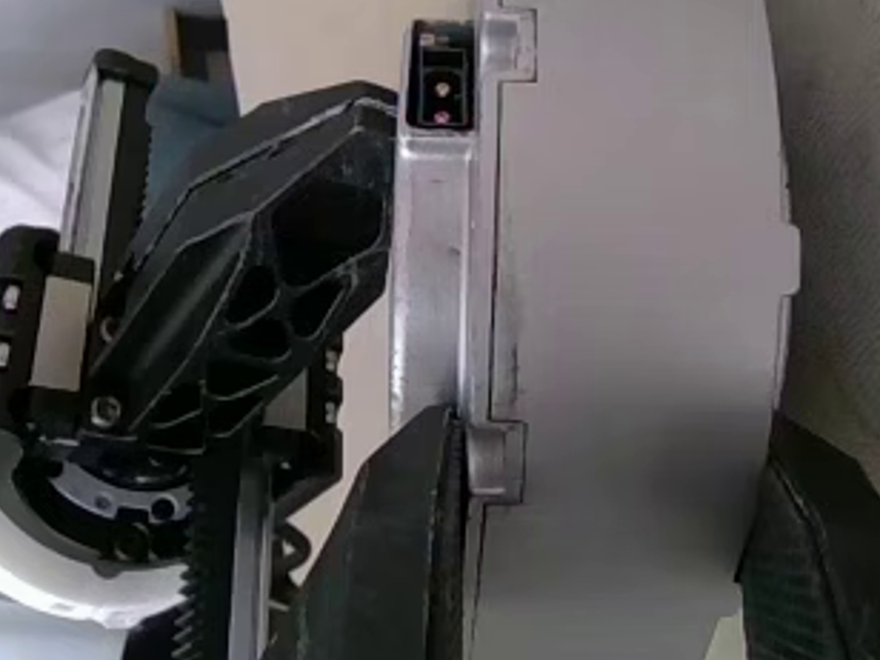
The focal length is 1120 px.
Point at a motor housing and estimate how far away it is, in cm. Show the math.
Pixel: (627, 278)
Opposite edges: (396, 272), (789, 298)
Size in the image = √((789 - 396)² + (298 - 272)²) = 394 px
Real size ≈ 3.2 cm
Depth = focal length · real size / size in the image = 1120 · 3.2 / 394 = 9.1 cm
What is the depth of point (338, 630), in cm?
6.8
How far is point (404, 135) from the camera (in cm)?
9.5
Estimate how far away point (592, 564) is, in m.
0.09
